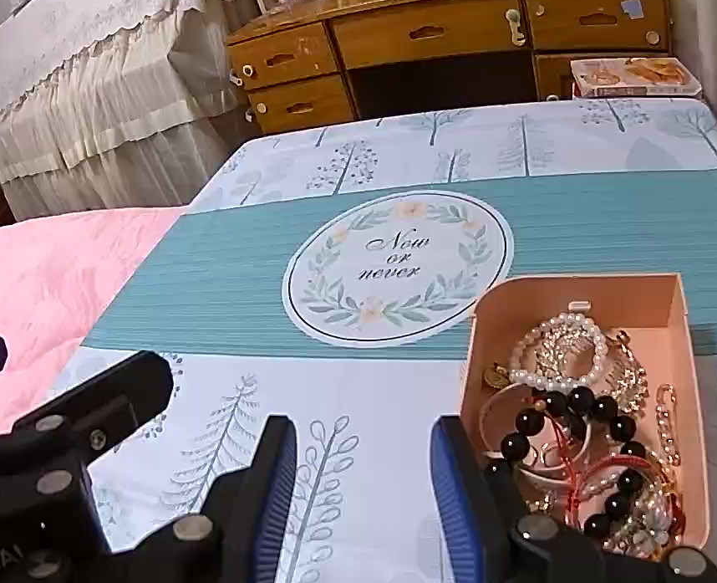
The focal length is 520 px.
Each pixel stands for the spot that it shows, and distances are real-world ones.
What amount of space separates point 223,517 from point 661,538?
0.221 metres

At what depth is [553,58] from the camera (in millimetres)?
1057

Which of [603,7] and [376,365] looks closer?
[376,365]

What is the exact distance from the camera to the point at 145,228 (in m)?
0.946

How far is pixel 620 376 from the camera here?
0.272m

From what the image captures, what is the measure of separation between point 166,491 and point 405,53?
46.00 inches

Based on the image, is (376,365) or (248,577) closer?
(248,577)

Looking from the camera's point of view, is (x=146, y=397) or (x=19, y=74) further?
(x=19, y=74)

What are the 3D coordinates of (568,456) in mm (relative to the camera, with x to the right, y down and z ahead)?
(107, 83, 234)

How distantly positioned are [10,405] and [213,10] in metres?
1.273

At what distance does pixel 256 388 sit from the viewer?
1.228 ft

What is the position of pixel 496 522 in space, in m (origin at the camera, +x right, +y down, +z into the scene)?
(0.024, 0.040, 0.081)

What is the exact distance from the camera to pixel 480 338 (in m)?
0.301

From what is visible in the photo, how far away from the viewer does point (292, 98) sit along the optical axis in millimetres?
1389

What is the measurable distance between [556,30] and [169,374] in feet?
3.889

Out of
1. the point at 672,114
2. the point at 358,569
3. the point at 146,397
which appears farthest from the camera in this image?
the point at 672,114

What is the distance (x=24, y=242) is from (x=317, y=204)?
1.054 m

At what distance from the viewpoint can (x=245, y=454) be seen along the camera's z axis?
33.2 centimetres

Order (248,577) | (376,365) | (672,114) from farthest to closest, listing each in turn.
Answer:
(672,114), (376,365), (248,577)

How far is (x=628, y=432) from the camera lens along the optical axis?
238 mm

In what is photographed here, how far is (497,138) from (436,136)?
78 mm

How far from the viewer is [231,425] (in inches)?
14.00

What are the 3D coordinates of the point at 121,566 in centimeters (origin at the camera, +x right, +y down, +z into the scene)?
(-4.0, 4.6, 6.9)
